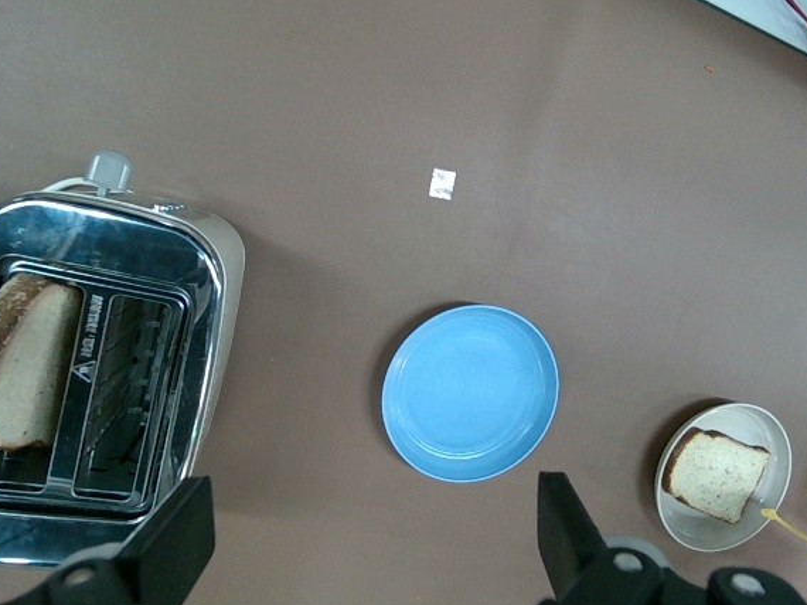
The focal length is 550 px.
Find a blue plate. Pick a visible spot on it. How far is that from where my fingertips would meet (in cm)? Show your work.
Where the fingertips would meet: at (379, 484), depth ≈ 16.4 cm
Blue plate: at (473, 377), depth ≈ 60.3 cm
Ahead = object depth - fingertip depth = 60.3 - 16.4 = 43.9 cm
Right of the fingertips ≈ 7.6 cm
Down from the fingertips ≈ 4.8 cm
Straight-line distance = sqrt(ahead^2 + right^2 + down^2) = sqrt(43.9^2 + 7.6^2 + 4.8^2) = 44.8 cm
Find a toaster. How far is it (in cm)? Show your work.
Location: (152, 264)
Edges: (100, 153), (100, 544)
Size in the image = 544 - 153 = 391 px
Actual size ≈ 27.0 cm
Depth = focal length * actual size / size in the image = 550 * 27.0 / 391 = 38.0 cm
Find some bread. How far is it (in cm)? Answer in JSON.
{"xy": [17, 349], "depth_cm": 30.8}
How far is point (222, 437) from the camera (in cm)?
55.9
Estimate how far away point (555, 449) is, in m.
0.648
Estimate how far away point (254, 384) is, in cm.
55.8
